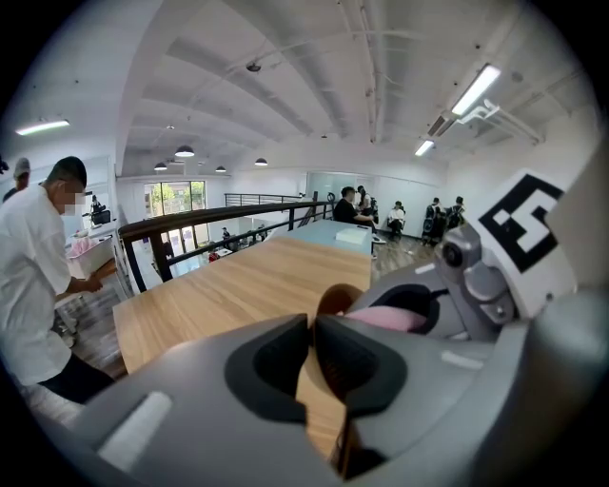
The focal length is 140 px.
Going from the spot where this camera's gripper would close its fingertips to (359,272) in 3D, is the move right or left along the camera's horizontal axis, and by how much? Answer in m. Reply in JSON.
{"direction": "right", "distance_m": 0.272}

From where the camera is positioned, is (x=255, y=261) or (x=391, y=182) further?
(x=391, y=182)

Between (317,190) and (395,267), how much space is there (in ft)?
14.892

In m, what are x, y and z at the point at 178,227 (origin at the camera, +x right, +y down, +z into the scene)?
(-0.713, -0.085, 0.625)

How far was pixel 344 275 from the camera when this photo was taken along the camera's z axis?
0.728m

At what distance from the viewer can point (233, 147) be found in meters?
5.549

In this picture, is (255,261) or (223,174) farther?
(223,174)

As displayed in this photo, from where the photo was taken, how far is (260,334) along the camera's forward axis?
70 mm

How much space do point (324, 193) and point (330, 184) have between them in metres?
0.486

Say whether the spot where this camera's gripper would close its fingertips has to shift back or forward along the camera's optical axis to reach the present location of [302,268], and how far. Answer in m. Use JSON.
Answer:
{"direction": "forward", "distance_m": 0.650}

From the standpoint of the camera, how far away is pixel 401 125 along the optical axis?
3.035 metres

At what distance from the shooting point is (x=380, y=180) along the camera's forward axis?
16.160 ft

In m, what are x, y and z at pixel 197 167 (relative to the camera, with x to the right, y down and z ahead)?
(-4.927, -3.346, 4.986)

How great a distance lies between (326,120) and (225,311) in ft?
18.260

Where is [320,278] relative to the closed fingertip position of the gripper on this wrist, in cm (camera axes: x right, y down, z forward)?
(4.8, 11.8, 57.8)

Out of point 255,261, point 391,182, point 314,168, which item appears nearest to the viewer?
point 255,261

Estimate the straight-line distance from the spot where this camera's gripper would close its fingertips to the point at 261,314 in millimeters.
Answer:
411

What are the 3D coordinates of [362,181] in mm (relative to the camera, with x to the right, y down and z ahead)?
(2090, -2443, 5196)

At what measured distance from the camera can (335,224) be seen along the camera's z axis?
2076mm

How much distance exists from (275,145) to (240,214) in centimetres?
635.3

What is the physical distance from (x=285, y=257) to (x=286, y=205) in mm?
887

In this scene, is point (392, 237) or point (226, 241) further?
point (392, 237)

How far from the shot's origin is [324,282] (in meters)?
0.653

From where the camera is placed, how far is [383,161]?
465.3cm

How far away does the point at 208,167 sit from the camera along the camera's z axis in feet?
18.151

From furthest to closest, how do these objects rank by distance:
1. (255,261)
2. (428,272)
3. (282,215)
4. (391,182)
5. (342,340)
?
(282,215)
(391,182)
(255,261)
(428,272)
(342,340)

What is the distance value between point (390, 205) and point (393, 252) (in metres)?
2.540
